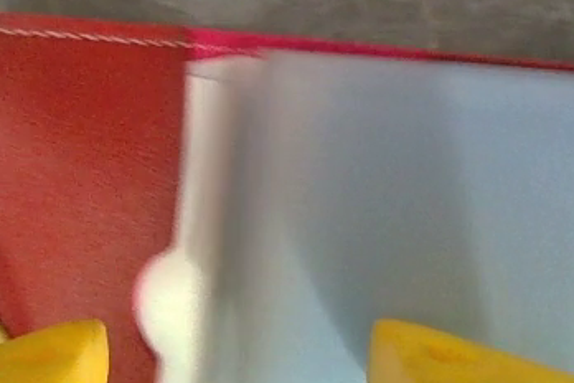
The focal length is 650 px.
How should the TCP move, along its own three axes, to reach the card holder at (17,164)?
left by 0.042 metres / up by 0.010 metres / forward by 0.035 metres
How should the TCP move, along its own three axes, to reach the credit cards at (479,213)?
right by 0.033 metres / up by 0.020 metres / forward by 0.006 metres
